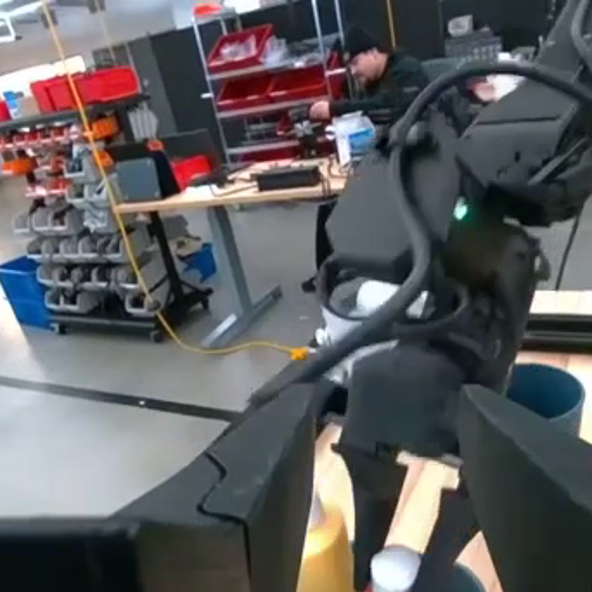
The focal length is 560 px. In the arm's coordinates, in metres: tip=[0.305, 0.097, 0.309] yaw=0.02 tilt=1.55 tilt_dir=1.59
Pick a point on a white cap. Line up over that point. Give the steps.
White cap: pixel (393, 568)
Going straight down, the gripper lands: below the picture
Gap right in the picture: about -0.010 m
Gap up in the picture: about 0.128 m
Picture right, in the arm's axes = (cos(yaw), sin(yaw)) = (cos(0.02), sin(0.02)) = (1.000, 0.020)
Picture up, in the arm's axes = (-sin(yaw), cos(yaw)) = (-0.020, 1.000)
Move = gap right * picture right + gap up * picture up = -0.010 * (1.000, 0.020) + 0.128 * (-0.020, 1.000) = (-0.013, 0.128) m
New position = tip + move = (0.305, 0.097) + (-0.013, 0.128) = (0.292, 0.225) m
Length of the move = sqrt((-0.013)^2 + 0.128^2) = 0.129 m
Lined up before moving (within 0.02 m)? 0.129 >= 0.02, so no
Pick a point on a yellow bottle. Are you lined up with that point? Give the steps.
Yellow bottle: pixel (321, 570)
Going straight down, the gripper lands: below the picture
Gap right in the picture: about -0.052 m
Gap up in the picture: about 0.149 m
Picture right, in the arm's axes = (cos(yaw), sin(yaw)) = (cos(0.02), sin(0.02)) = (1.000, 0.020)
Picture up, in the arm's axes = (-sin(yaw), cos(yaw)) = (-0.020, 1.000)
Move = gap right * picture right + gap up * picture up = -0.052 * (1.000, 0.020) + 0.149 * (-0.020, 1.000) = (-0.055, 0.148) m
New position = tip + move = (0.305, 0.097) + (-0.055, 0.148) = (0.250, 0.245) m
Length of the move = sqrt((-0.055)^2 + 0.148^2) = 0.158 m
Lined up (within 0.02 m)? 0.158 >= 0.02, so no
